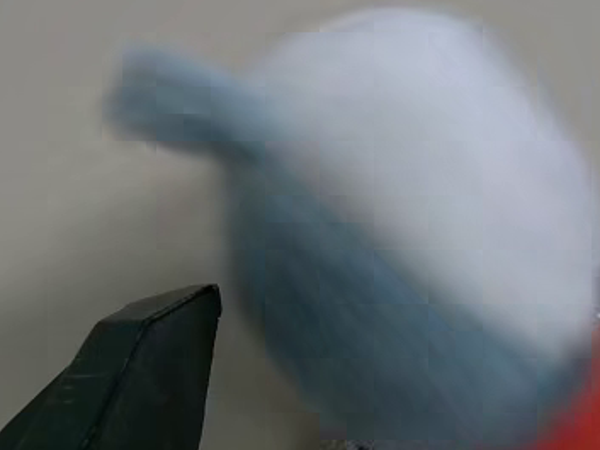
1. Are the camera and the whitish soft ball seen at 408,223 more than 6 cm apart? (Y/N)
Y.
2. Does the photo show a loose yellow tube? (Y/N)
N.
3. How far does the camera sit from the spot at 486,308, in centimeters? No need to be exact. Answer in a sentence.
The camera sees the spot at 486,308 at a depth of 9 cm.
4. Estimate the distance between the camera and the spot at 493,325. In centimeters, please. No need to be exact. Answer in a sentence.
Seen from the camera, the spot at 493,325 lies at a depth of 9 cm.
